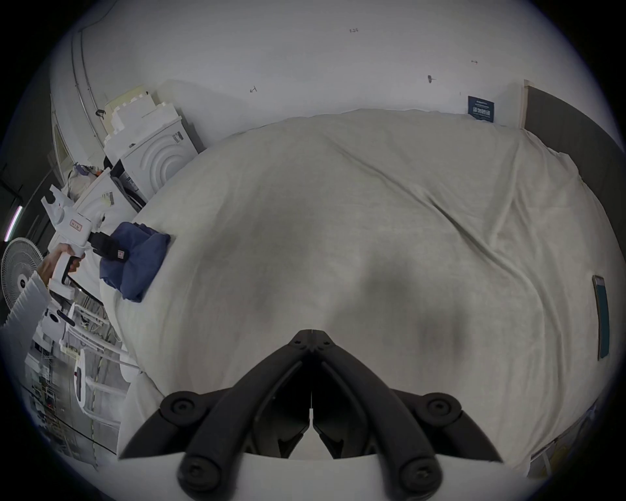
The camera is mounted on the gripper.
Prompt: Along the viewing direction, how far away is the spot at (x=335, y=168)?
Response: It's about 34.5 centimetres away.

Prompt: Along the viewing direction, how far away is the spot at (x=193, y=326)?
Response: It's about 20.6 centimetres away.

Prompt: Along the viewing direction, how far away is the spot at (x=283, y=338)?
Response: It's about 17.6 centimetres away.

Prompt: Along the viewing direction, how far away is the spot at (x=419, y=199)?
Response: It's about 23.9 centimetres away.

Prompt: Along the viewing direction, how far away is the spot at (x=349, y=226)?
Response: It's about 24.4 centimetres away.

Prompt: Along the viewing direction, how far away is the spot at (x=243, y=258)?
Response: It's about 25.6 centimetres away.

